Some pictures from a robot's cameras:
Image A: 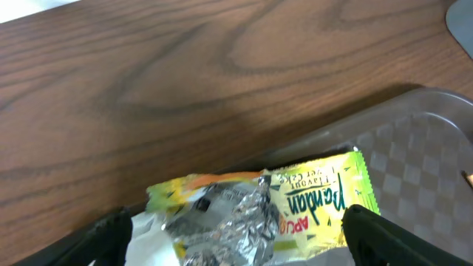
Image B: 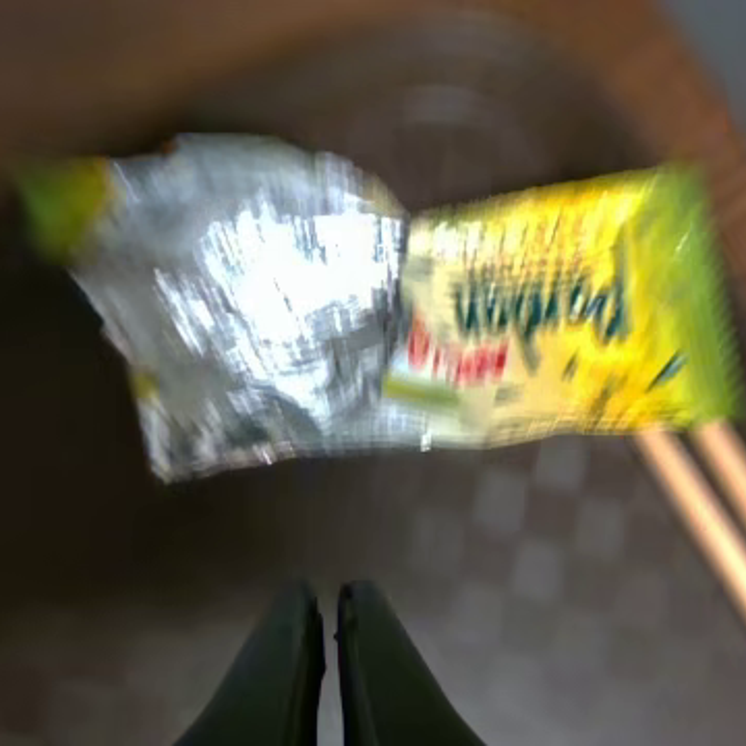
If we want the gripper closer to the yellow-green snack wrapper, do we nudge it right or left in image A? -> right
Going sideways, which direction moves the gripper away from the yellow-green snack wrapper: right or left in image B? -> left
